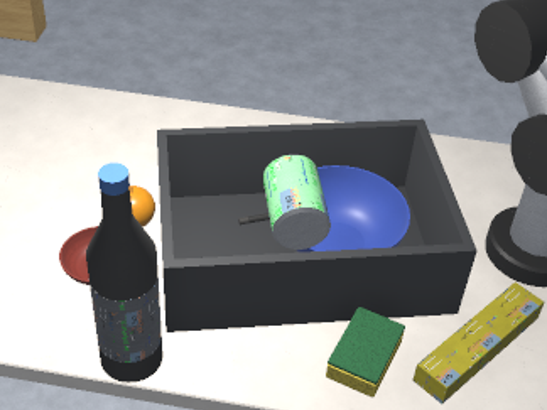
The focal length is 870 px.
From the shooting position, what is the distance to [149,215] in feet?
3.956

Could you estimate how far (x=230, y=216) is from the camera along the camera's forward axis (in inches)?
49.37

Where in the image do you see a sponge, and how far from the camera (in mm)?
(365, 351), 1053 mm

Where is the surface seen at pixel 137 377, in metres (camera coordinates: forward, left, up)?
(1.038, 0.162, -0.205)

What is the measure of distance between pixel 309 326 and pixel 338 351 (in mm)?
78

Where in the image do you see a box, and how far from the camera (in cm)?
[476,343], 107.0 cm

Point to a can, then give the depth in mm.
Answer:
[296, 203], 1079 mm

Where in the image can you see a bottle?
(124, 284)

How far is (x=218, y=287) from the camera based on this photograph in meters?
1.054

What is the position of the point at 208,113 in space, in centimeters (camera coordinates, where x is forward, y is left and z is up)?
(143.2, 10.7, 15.0)

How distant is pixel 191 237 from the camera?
122.0cm

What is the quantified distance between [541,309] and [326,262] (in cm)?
30.2

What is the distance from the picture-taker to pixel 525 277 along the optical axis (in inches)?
46.41

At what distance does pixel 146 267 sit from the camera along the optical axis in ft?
3.036

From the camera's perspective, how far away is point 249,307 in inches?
42.78

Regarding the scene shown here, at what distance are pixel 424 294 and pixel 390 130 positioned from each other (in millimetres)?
256

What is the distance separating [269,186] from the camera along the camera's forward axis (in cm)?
113.0
